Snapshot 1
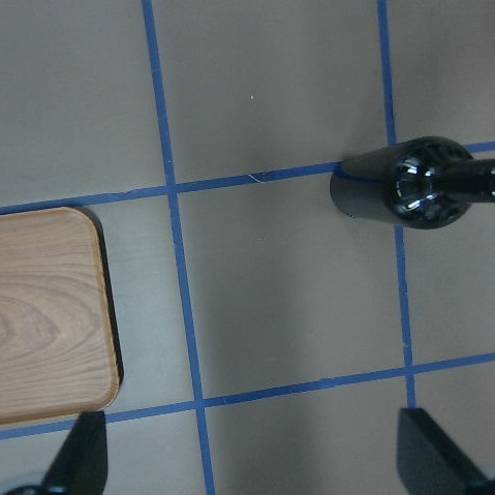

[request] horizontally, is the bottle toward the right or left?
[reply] right
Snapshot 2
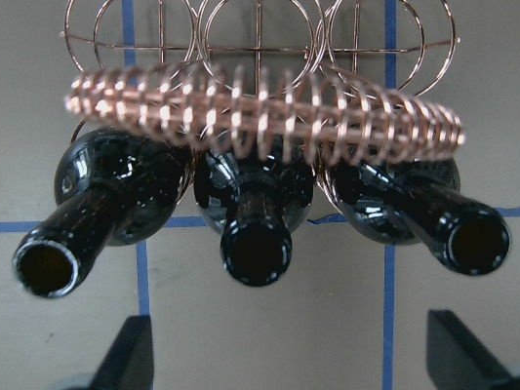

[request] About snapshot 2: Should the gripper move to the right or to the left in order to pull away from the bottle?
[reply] right
